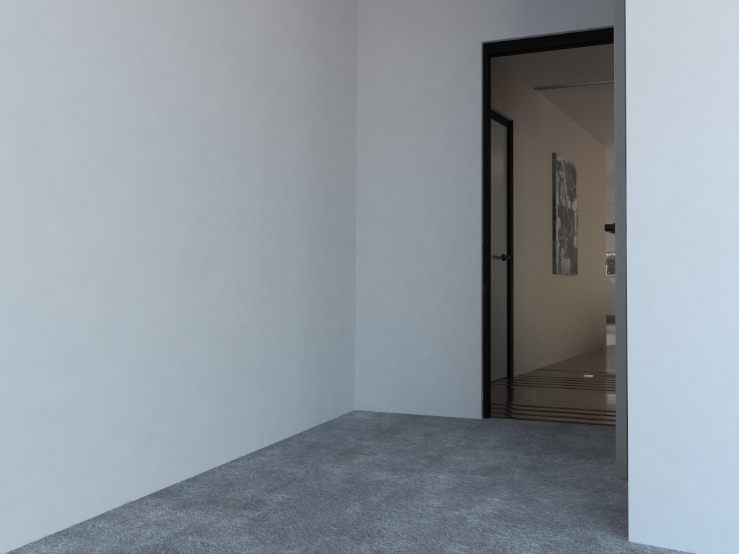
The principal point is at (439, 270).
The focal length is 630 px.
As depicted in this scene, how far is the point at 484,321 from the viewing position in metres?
3.52

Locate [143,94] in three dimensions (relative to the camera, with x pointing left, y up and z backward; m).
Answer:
(1.02, 0.61, -2.20)

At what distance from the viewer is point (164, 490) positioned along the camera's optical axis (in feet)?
7.37

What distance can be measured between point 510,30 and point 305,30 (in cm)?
111

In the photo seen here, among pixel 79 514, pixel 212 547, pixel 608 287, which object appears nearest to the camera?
pixel 212 547

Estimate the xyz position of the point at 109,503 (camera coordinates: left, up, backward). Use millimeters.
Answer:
(1064, -749, -2045)

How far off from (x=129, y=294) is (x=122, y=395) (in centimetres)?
33

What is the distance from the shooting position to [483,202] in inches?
139

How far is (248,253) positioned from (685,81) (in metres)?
1.86

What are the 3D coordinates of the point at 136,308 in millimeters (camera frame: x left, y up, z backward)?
(1030, -128, -2156)

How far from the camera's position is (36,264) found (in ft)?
5.94

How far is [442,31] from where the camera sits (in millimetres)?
3616

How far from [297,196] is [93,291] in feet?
4.22

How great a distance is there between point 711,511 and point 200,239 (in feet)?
6.49

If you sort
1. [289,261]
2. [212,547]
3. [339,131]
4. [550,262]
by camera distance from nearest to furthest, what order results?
[212,547] → [289,261] → [339,131] → [550,262]

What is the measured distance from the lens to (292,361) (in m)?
3.09

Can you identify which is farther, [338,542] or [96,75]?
[96,75]

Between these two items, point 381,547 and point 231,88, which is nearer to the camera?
point 381,547

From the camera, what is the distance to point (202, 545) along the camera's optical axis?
69.7 inches

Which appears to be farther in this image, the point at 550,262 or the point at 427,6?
the point at 550,262

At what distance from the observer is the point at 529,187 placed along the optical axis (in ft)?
18.1

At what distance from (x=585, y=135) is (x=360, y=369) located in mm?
4559

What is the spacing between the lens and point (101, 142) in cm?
202
